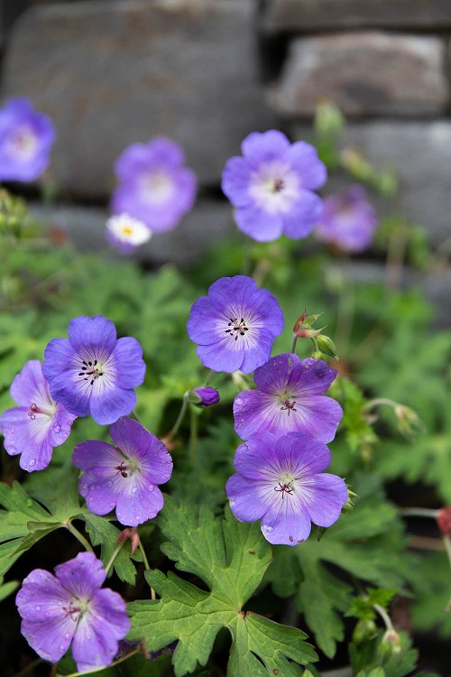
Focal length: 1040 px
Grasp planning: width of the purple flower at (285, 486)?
1.9 inches
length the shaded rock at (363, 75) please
4.2 inches
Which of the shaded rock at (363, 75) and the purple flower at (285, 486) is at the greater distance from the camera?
the shaded rock
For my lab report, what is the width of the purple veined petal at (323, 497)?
0.8 inches
